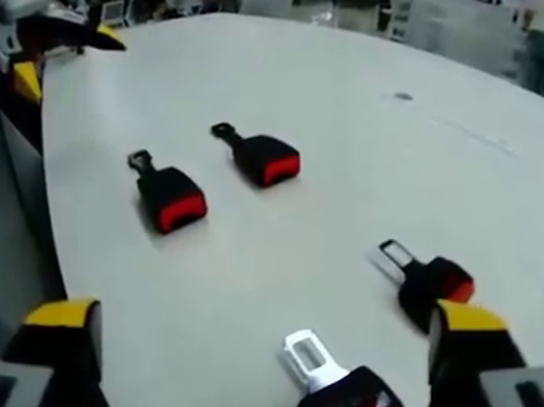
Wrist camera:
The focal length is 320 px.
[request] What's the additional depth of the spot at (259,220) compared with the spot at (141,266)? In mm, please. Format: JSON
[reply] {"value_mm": 48}
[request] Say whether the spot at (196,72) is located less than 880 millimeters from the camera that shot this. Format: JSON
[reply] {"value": true}
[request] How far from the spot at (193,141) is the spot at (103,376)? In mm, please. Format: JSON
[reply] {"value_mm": 303}
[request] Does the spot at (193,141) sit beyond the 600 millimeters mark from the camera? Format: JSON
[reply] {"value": false}
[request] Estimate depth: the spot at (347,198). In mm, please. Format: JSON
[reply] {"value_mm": 309}
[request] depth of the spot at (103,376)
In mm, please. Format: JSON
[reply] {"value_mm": 160}
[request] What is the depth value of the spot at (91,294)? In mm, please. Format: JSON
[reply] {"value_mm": 208}
